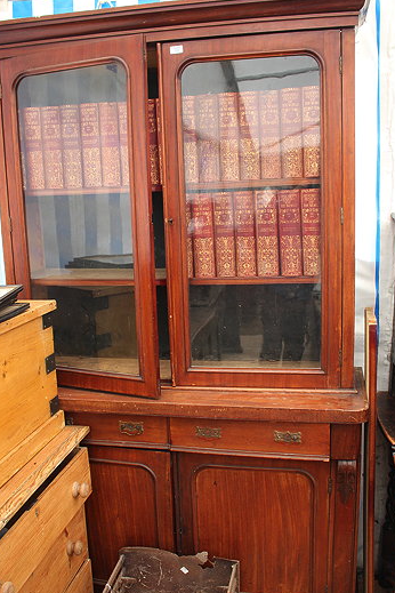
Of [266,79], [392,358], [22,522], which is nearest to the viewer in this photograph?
[22,522]

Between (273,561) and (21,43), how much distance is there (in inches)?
75.9

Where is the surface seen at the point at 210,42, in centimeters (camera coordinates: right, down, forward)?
(4, -78, 177)

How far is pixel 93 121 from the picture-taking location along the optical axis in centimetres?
191

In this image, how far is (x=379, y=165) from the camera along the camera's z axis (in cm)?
215

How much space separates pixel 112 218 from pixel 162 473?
891mm

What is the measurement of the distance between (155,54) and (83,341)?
1.00 meters

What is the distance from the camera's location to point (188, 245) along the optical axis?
1896 millimetres

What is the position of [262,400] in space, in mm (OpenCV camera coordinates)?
(209, 336, 1842)

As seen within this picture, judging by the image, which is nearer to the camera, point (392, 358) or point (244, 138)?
point (244, 138)

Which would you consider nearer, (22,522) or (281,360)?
(22,522)

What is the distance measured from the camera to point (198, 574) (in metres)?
1.94

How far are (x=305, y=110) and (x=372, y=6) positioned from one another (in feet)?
2.06

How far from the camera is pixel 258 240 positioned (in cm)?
190

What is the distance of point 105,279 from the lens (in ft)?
6.43

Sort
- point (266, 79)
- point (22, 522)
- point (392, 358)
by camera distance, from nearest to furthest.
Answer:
point (22, 522), point (266, 79), point (392, 358)

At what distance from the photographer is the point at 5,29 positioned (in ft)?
6.06

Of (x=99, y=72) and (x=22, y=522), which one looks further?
(x=99, y=72)

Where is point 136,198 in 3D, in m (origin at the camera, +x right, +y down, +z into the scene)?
(-0.19, -0.31, 1.80)

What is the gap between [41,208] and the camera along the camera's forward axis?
6.60ft

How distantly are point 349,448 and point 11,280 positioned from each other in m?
1.28

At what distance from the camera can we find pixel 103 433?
200 cm

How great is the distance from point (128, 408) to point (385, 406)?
93 centimetres
